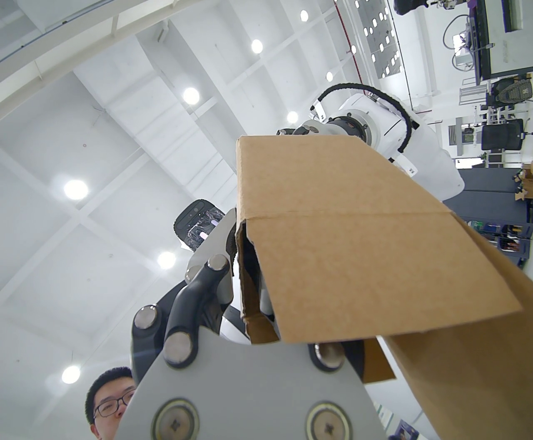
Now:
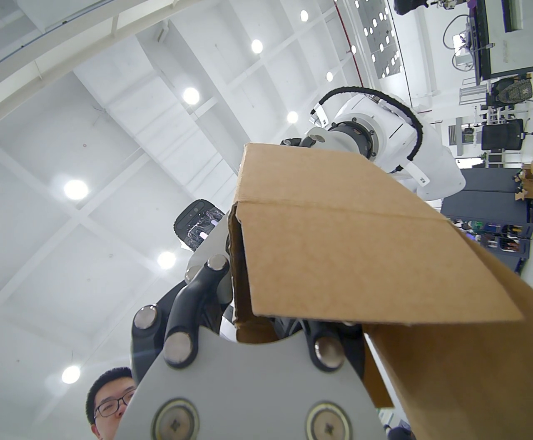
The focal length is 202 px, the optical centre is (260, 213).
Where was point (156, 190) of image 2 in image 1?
[156, 190]
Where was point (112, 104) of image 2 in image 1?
[112, 104]
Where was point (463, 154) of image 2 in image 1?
[463, 154]
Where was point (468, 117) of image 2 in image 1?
[468, 117]
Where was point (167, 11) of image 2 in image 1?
[167, 11]
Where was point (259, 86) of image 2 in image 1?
[259, 86]
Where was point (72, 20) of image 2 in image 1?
[72, 20]
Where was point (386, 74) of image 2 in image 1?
[386, 74]
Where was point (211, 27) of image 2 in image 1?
[211, 27]
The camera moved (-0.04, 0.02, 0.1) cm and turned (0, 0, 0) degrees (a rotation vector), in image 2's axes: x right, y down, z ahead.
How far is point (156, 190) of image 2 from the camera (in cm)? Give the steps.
Same point in image 1: (156, 190)
Lens distortion: small
With the camera's turn undone = (156, 190) rotated by (0, 0, 0) degrees = (156, 190)
Disparity in x = 156 − 156 = 0 px, too small to triangulate
Depth ≈ 305.5 cm
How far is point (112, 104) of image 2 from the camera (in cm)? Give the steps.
Same point in image 1: (112, 104)
Lens distortion: too large to triangulate
Depth ≈ 256.8 cm
